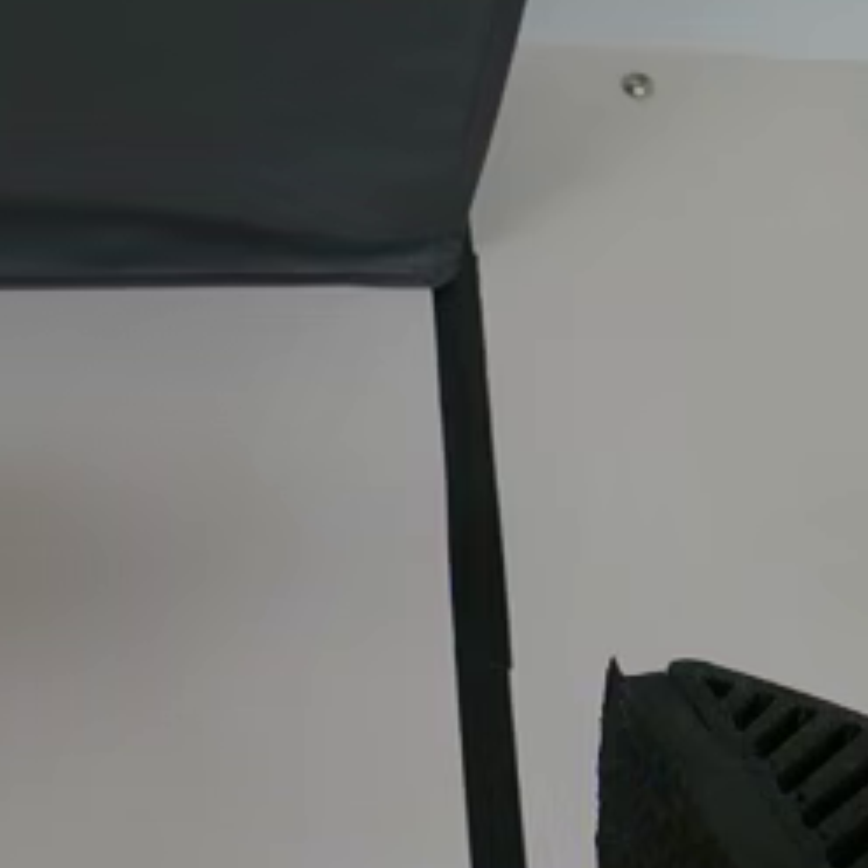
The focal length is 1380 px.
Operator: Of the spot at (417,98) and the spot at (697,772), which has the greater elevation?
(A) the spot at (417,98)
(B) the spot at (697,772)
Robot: (B)
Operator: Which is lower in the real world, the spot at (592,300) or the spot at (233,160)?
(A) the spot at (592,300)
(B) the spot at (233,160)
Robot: (A)
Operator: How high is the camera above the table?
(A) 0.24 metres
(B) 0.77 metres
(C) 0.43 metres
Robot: (C)
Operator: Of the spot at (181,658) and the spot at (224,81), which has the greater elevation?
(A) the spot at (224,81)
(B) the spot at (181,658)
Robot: (A)
